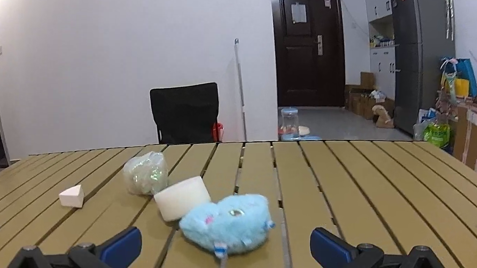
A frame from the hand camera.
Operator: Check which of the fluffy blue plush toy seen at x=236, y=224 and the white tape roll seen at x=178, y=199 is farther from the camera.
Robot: white tape roll
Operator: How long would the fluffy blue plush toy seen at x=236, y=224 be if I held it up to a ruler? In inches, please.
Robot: 3.2
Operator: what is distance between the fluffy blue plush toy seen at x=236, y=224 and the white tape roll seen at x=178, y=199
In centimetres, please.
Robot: 8.1
